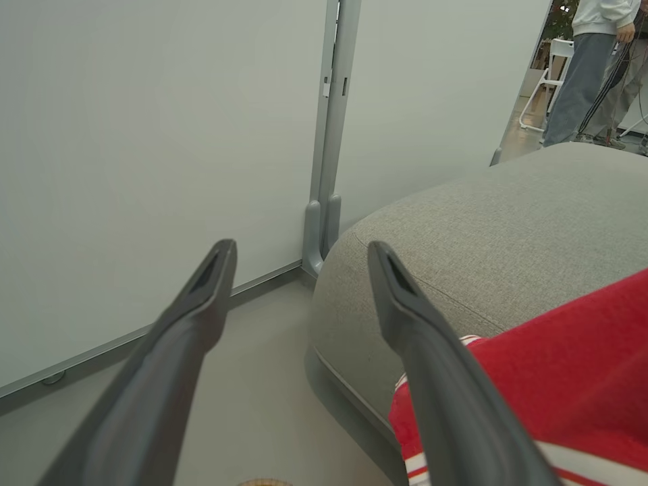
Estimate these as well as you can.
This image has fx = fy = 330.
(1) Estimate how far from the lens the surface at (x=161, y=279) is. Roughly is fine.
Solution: 57 centimetres.
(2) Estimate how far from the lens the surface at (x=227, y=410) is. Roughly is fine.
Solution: 56 centimetres.
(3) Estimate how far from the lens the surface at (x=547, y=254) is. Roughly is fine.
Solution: 41 centimetres.
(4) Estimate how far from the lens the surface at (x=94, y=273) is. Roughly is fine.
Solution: 47 centimetres.
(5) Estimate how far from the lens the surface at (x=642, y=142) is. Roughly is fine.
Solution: 266 centimetres.
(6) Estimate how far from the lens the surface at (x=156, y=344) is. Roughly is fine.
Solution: 7 centimetres.
